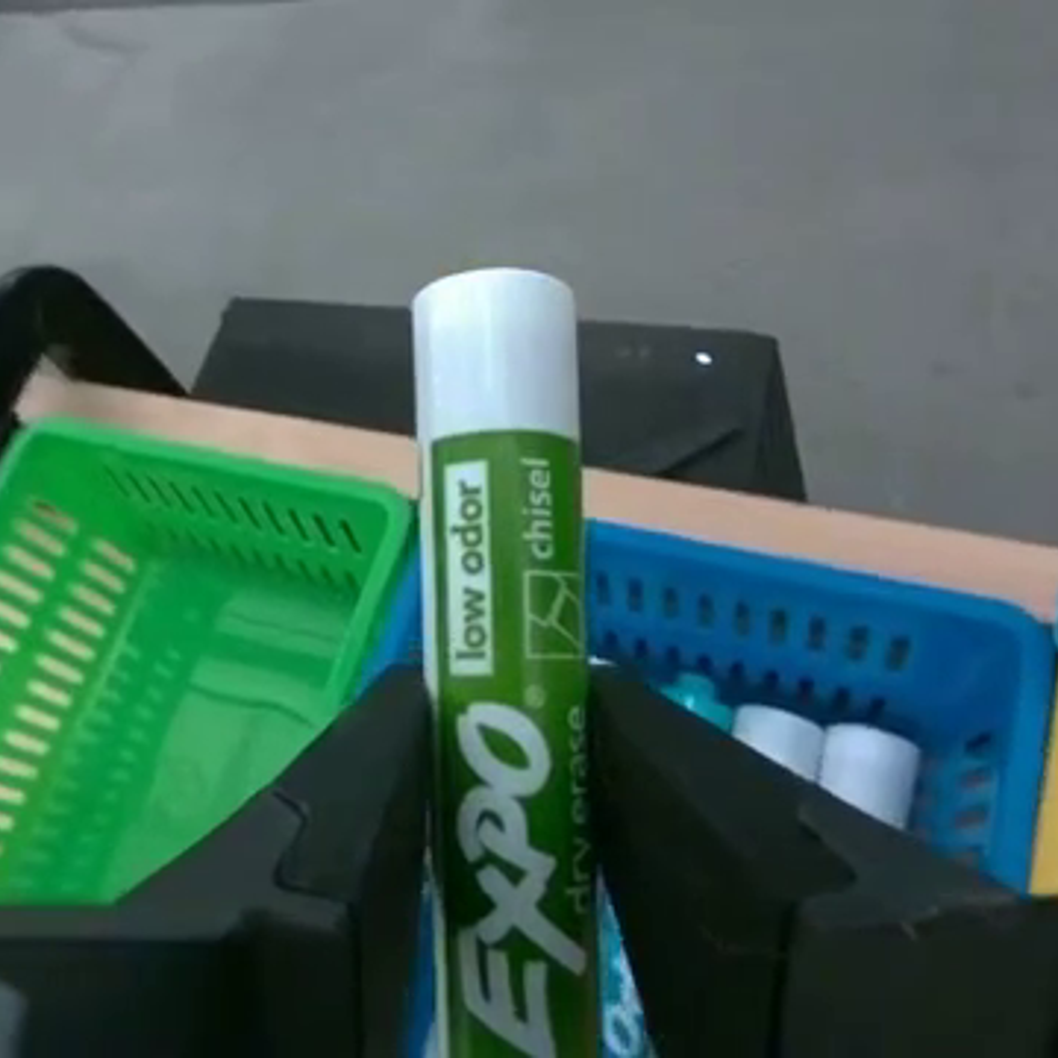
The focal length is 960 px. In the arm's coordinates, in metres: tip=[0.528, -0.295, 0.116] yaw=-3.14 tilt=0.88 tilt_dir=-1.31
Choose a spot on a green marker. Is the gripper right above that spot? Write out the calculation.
Green marker: pixel (495, 559)
Where the gripper would land: (505, 697)
Offset right in the image ≈ 0.004 m
Offset up in the image ≈ 0.007 m
Image right, in the arm's axes = (cos(yaw), sin(yaw)) = (cos(-3.14), sin(-3.14)) = (-1.000, -0.002)
Image up, in the arm's axes = (-sin(yaw), cos(yaw)) = (0.002, -1.000)
Move = offset right × image right + offset up × image up = 0.004 × (-1.000, -0.002) + 0.007 × (0.002, -1.000) = (-0.004, -0.007) m
New position = tip + move = (0.528, -0.295) + (-0.004, -0.007) = (0.524, -0.302) m
Distance to move = √((-0.004)² + (-0.007)²) = 0.008 m
Lined up (within 0.02 m)? 0.008 < 0.02, so yes
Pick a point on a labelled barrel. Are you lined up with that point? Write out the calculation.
Labelled barrel: pixel (504, 780)
Where the gripper would land: (505, 697)
Offset right in the image ≈ 0.003 m
Offset up in the image ≈ -0.013 m
Image right, in the arm's axes = (cos(yaw), sin(yaw)) = (cos(-3.14), sin(-3.14)) = (-1.000, -0.002)
Image up, in the arm's axes = (-sin(yaw), cos(yaw)) = (0.002, -1.000)
Move = offset right × image right + offset up × image up = 0.003 × (-1.000, -0.002) + (-0.013) × (0.002, -1.000) = (-0.003, 0.013) m
New position = tip + move = (0.528, -0.295) + (-0.003, 0.013) = (0.525, -0.282) m
Distance to move = √((-0.003)² + 0.013²) = 0.013 m
Lined up (within 0.02 m)? 0.013 < 0.02, so yes
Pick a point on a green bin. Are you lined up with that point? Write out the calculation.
Green bin: pixel (104, 692)
Where the gripper would land: (505, 697)
Offset right in the image ≈ -0.137 m
Offset up in the image ≈ 0.048 m
Image right, in the arm's axes = (cos(yaw), sin(yaw)) = (cos(-3.14), sin(-3.14)) = (-1.000, -0.002)
Image up, in the arm's axes = (-sin(yaw), cos(yaw)) = (0.002, -1.000)
Move = offset right × image right + offset up × image up = -0.137 × (-1.000, -0.002) + 0.048 × (0.002, -1.000) = (0.137, -0.048) m
New position = tip + move = (0.528, -0.295) + (0.137, -0.048) = (0.665, -0.343) m
Distance to move = √(0.137² + (-0.048)²) = 0.145 m
Lined up (within 0.02 m)? 0.145 ≥ 0.02, so no
